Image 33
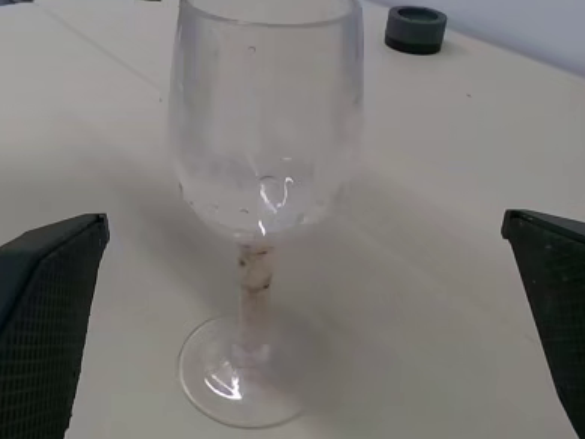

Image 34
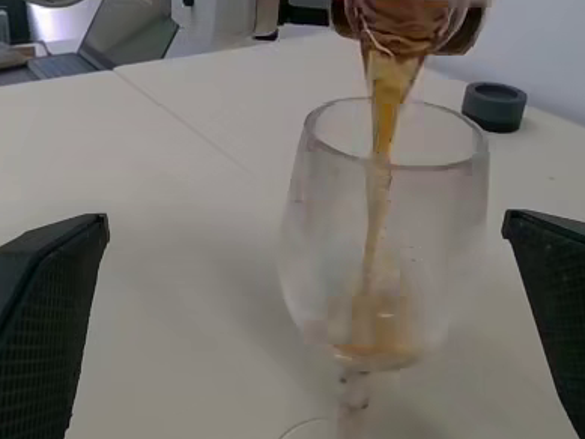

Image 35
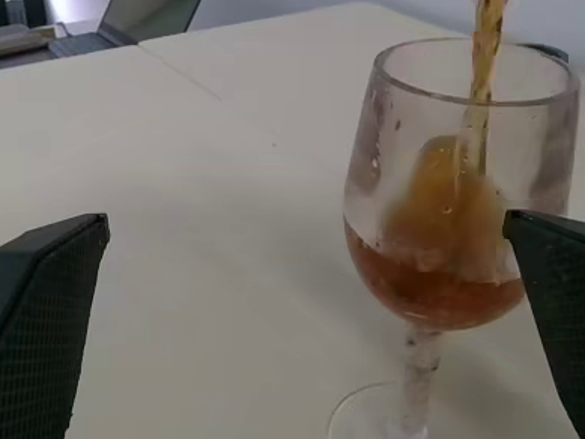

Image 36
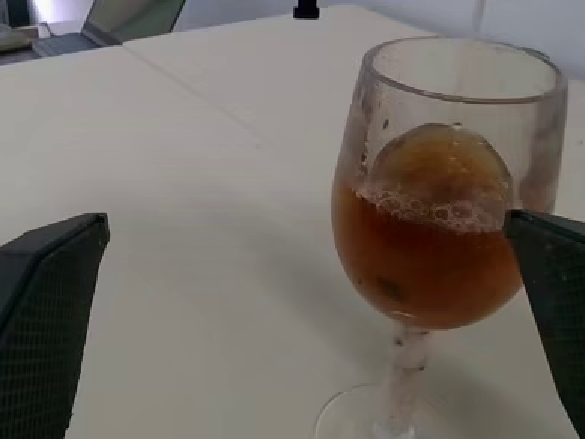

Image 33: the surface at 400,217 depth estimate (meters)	0.41
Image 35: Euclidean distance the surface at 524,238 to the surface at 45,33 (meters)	1.23
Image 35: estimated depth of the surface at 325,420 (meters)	0.29
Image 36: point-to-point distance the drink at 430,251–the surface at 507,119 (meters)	0.05
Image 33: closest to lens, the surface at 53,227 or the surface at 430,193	surface at 53,227
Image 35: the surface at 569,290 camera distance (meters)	0.09
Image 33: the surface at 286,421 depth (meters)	0.27
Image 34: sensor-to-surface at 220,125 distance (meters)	0.64
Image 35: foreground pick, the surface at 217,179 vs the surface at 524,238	surface at 524,238
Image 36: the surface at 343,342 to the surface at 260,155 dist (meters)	0.22
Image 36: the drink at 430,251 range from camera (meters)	0.19
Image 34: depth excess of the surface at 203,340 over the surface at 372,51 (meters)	0.15
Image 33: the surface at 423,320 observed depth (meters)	0.33
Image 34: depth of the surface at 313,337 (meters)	0.23
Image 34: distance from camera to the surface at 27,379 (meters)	0.07
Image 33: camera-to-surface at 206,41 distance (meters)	0.18
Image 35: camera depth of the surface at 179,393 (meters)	0.29
